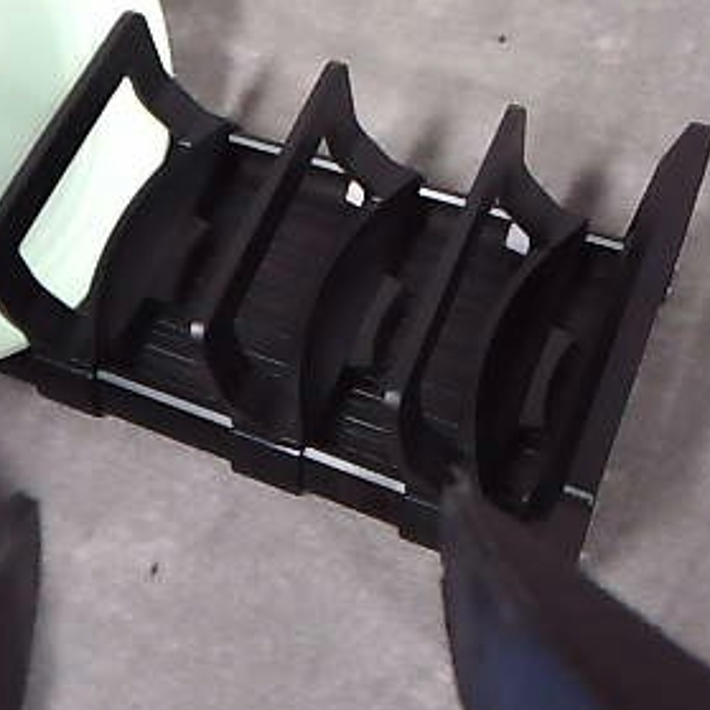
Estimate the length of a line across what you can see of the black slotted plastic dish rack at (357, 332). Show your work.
Physical size ~ 18.3 cm
Edges: (23, 161), (638, 357)
Size in pixels = sqrt((638 - 23)**2 + (357 - 161)**2) = 645 px
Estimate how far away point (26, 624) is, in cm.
11.5
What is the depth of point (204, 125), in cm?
40.0
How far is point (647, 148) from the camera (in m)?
0.41
